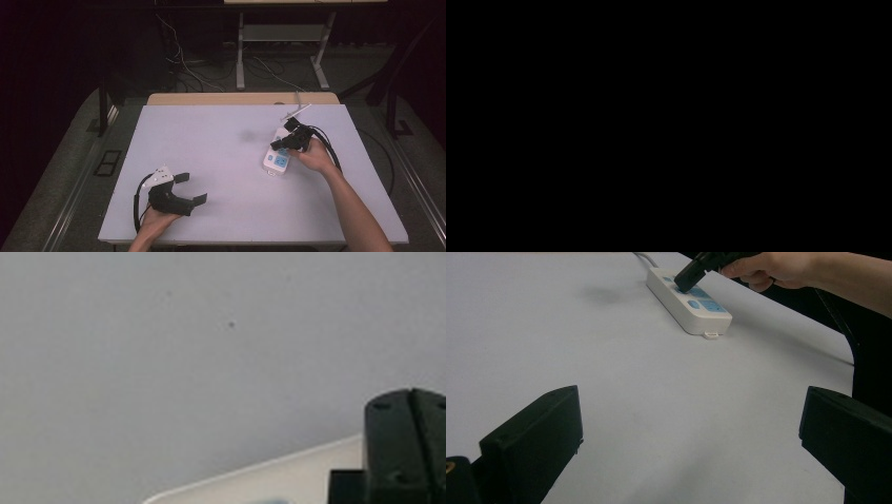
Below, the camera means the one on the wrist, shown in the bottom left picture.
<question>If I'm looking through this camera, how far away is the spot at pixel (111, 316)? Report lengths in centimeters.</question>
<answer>19.4 centimeters</answer>
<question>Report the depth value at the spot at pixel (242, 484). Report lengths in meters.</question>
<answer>0.123 meters</answer>
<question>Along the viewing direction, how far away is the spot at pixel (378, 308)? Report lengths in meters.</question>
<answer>0.154 meters</answer>
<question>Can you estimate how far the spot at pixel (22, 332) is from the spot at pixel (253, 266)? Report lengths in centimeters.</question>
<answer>8.2 centimeters</answer>
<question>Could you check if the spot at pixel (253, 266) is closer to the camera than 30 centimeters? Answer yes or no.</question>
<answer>yes</answer>
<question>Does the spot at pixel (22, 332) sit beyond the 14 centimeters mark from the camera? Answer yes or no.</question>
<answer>yes</answer>
